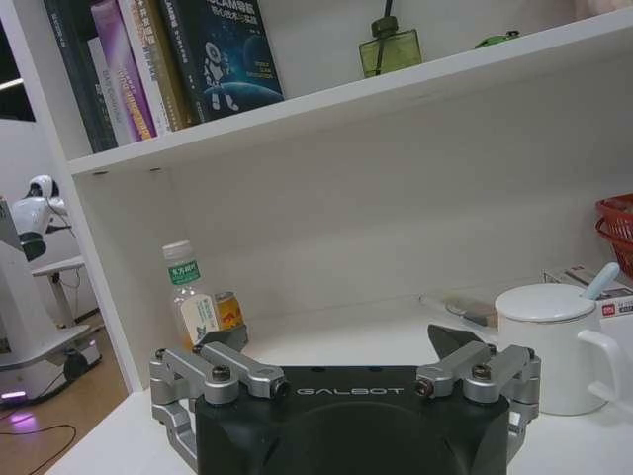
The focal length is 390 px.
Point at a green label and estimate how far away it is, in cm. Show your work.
Position in the image: (183, 274)
Opposite edges: (170, 278), (198, 269)
Size in pixels = sqrt((198 - 170)**2 + (278 - 269)**2) = 29 px
Real size ~ 3.9 cm
Distance = focal length * real size / size in pixels = 390 * 3.9 / 29 = 52.4 cm
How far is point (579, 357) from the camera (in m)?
0.323
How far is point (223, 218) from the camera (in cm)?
73.0
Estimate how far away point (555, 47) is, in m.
0.383
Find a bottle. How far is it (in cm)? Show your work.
Position in the image: (194, 311)
Opposite edges: (172, 298), (205, 289)
Size in pixels = sqrt((205 - 172)**2 + (298 - 289)**2) = 34 px
Real size ~ 4.5 cm
Distance = focal length * real size / size in pixels = 390 * 4.5 / 34 = 51.6 cm
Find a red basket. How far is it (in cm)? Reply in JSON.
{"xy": [614, 227], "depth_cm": 54.1}
